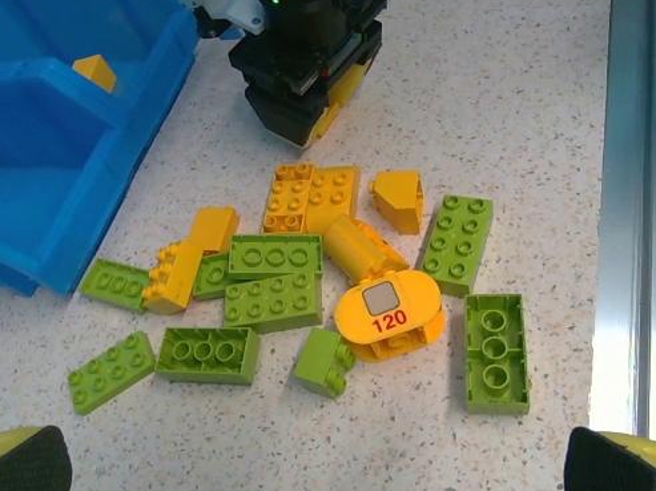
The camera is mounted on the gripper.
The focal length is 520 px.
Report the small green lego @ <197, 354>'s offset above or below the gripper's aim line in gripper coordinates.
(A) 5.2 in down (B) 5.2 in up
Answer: A
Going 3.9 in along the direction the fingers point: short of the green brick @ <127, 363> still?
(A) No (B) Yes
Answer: B
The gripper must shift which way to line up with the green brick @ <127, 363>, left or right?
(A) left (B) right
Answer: A
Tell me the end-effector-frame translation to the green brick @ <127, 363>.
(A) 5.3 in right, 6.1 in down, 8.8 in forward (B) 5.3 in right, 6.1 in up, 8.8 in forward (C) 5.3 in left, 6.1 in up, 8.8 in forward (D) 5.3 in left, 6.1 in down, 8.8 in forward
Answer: D
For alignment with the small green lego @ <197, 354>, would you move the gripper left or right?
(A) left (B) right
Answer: A
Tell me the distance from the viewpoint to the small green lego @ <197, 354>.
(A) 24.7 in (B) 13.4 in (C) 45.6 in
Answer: B
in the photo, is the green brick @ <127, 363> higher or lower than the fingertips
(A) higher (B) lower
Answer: A
